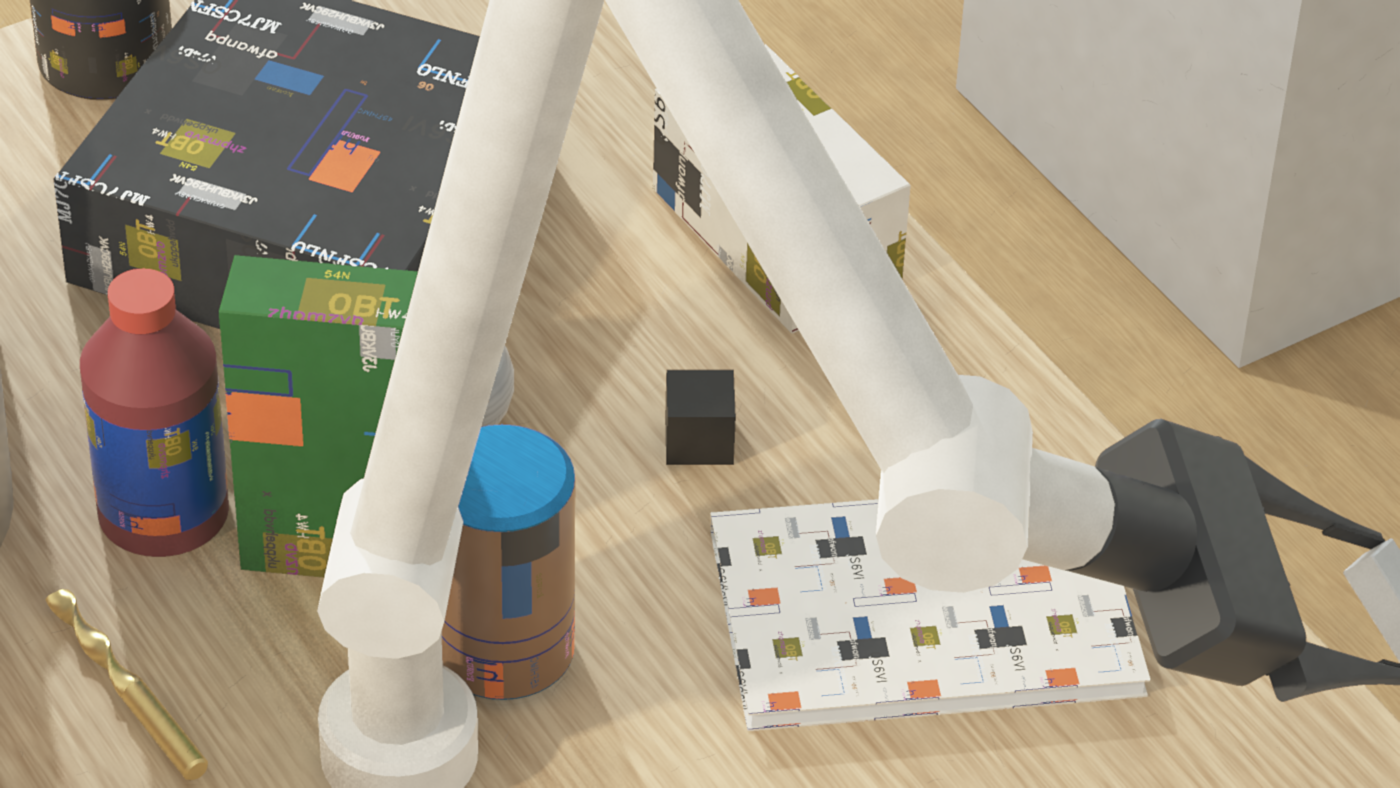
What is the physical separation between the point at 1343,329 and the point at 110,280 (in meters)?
1.60

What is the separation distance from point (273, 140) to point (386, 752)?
38.0cm

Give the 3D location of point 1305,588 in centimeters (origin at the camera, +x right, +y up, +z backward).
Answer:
(48.4, -15.6, -312.5)

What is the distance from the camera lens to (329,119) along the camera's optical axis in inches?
78.30

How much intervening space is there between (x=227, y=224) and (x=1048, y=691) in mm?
468

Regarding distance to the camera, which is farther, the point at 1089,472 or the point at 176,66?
the point at 176,66

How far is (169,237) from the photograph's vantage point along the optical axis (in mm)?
1948

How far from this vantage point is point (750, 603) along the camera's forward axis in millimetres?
1841

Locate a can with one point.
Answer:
(513,567)

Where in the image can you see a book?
(900, 635)

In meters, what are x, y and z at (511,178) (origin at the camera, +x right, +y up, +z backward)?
(-0.072, 0.083, -1.501)

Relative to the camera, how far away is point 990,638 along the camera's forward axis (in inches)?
72.01

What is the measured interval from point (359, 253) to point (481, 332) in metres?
0.37

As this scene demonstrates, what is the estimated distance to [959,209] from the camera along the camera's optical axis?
3437mm

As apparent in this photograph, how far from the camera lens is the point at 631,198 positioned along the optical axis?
2.06m

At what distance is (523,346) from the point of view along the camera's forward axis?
1.98 metres

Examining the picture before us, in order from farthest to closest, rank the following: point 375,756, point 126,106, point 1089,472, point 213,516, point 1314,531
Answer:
point 1314,531 → point 126,106 → point 213,516 → point 375,756 → point 1089,472

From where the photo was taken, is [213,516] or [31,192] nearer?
[213,516]

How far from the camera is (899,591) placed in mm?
1849
